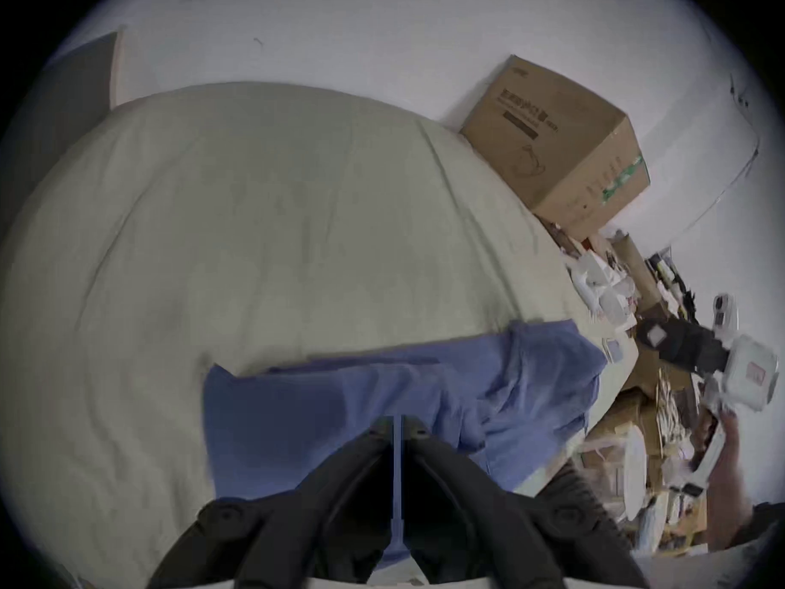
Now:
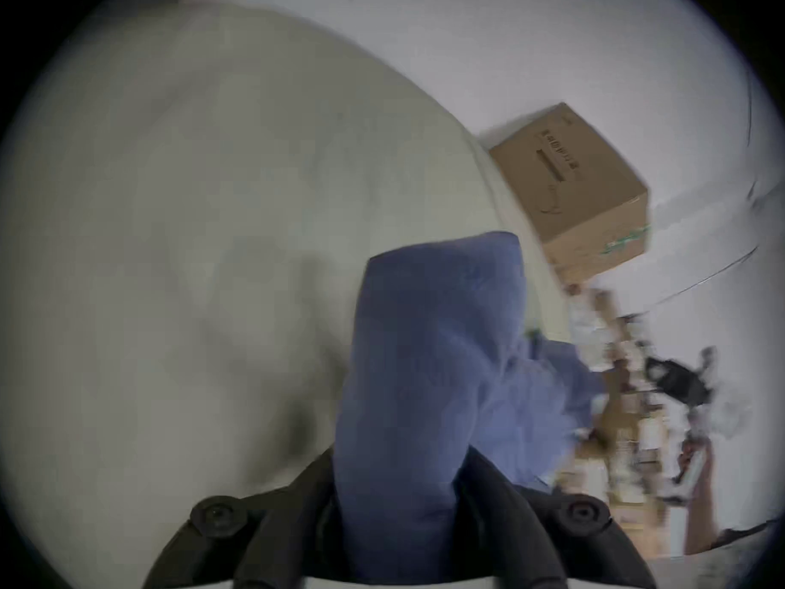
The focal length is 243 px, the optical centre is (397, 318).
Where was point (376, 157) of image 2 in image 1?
[275, 208]
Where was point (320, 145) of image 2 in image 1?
[216, 227]
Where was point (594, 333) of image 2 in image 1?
[612, 290]
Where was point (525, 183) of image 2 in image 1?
[499, 151]
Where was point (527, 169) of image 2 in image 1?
[498, 136]
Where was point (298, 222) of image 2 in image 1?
[198, 312]
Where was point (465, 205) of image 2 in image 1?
[398, 208]
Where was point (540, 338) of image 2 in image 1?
[518, 330]
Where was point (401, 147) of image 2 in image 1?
[311, 180]
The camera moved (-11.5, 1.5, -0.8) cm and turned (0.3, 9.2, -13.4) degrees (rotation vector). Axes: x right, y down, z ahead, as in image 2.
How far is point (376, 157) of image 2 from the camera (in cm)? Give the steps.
In image 1: (275, 208)
Lens distortion: too large to triangulate
Estimated depth ≈ 21.4 cm
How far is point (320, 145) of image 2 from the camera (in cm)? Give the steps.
In image 1: (216, 227)
Lens distortion: too large to triangulate
Estimated depth ≈ 16.6 cm
